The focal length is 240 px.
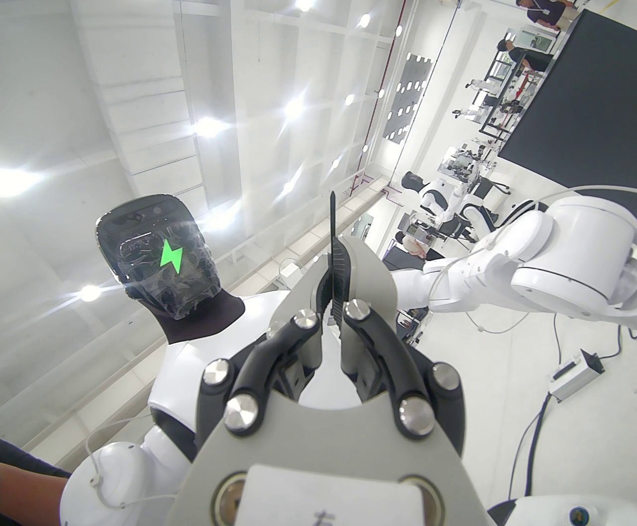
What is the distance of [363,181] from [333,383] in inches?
266.23

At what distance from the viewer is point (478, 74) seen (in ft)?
13.999

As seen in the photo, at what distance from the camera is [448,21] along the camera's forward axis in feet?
13.526

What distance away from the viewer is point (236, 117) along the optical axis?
2.929 meters

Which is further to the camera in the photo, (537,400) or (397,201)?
(397,201)

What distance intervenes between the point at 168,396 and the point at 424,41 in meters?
6.409

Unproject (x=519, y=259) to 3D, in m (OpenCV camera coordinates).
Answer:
(0.192, 0.010, 0.239)

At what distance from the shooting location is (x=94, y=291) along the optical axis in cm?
246.3

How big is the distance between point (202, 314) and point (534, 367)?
1.979 m

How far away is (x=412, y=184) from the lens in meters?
2.106

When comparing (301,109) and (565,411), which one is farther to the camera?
(301,109)

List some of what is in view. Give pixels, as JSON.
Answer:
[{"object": "strip", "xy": [331, 219]}]

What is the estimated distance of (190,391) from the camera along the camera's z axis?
0.324 m

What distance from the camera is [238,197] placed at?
361.1 centimetres

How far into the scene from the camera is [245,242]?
4.023 m

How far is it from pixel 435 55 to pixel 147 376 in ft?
23.825

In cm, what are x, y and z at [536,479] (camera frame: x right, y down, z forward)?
(93.4, 104.6, 96.3)

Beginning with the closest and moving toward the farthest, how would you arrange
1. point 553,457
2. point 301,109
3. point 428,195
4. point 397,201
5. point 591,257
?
point 591,257
point 553,457
point 428,195
point 301,109
point 397,201
